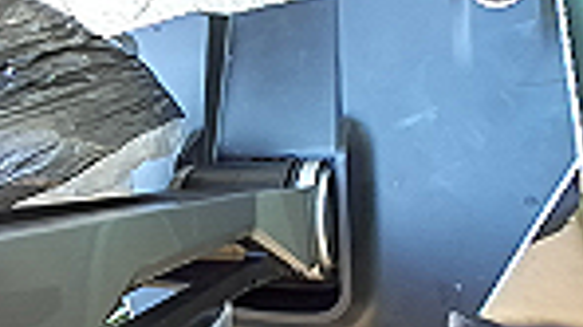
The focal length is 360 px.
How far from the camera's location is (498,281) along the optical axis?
353mm

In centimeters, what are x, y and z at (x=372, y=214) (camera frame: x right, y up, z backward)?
(8.9, -5.7, -39.5)

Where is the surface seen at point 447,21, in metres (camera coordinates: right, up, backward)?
(0.177, 0.162, -0.402)

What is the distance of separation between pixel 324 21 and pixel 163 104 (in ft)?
0.88

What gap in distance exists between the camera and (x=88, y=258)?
0.471 feet

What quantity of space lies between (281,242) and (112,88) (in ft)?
0.61

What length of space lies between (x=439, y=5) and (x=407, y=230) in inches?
10.22

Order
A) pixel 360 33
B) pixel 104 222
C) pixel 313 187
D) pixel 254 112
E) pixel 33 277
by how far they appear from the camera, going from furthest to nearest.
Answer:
pixel 254 112, pixel 360 33, pixel 313 187, pixel 104 222, pixel 33 277

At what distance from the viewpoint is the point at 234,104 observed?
1.729 ft

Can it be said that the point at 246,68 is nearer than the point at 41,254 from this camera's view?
No

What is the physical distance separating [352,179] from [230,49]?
0.940ft

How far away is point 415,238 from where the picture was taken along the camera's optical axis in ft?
1.25

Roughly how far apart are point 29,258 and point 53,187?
153 millimetres

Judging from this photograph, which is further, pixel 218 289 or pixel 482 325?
pixel 218 289

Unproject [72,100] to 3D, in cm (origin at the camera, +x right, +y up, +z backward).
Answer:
(-16.1, 4.7, -26.1)

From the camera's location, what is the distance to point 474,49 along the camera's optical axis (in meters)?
0.39

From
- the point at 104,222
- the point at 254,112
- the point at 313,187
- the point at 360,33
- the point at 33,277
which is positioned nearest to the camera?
the point at 33,277

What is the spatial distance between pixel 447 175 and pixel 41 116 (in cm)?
36.8

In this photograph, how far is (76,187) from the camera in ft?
0.97

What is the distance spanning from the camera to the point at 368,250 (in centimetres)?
39.0

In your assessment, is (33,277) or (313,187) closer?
(33,277)

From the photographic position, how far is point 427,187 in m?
0.39

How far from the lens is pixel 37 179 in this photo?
0.24 metres
